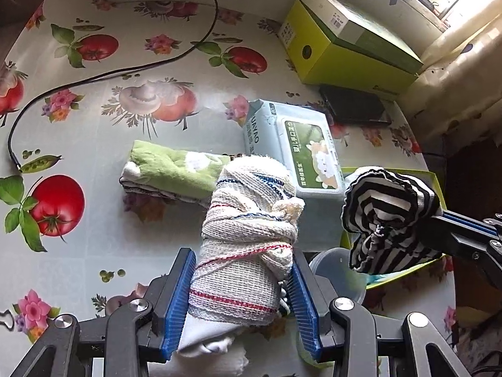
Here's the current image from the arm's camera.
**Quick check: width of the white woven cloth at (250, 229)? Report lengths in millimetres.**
About 39mm

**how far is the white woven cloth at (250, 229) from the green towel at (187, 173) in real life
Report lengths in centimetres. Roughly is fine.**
About 15cm

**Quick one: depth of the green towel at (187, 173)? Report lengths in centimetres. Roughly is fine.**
About 24cm

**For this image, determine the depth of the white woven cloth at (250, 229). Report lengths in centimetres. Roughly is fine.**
About 10cm

